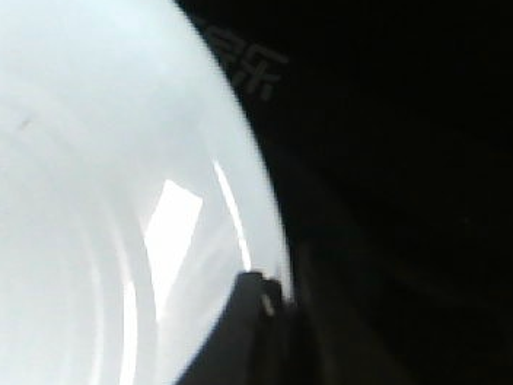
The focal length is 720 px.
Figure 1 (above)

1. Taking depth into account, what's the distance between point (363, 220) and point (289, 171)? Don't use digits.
Twenty-five millimetres.
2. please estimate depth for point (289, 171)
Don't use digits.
Two hundred five millimetres.
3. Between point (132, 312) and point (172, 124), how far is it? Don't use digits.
Thirty-seven millimetres.
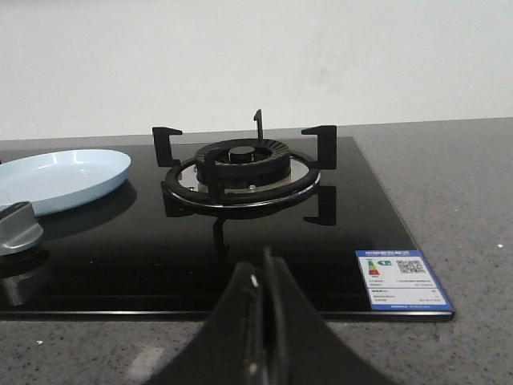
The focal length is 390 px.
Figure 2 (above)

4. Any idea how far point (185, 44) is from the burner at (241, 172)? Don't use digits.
Three hundred seventy-one millimetres.
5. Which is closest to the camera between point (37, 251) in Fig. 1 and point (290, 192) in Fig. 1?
Point (37, 251) in Fig. 1.
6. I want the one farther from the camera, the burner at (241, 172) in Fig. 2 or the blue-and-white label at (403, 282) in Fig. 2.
The burner.
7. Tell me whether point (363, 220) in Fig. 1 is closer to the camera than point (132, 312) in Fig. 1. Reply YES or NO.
NO.
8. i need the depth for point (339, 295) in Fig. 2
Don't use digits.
Two hundred fifty millimetres.
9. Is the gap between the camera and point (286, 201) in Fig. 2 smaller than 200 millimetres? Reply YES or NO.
NO.
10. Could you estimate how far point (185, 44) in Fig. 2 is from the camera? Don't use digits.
Six hundred eighty-one millimetres.
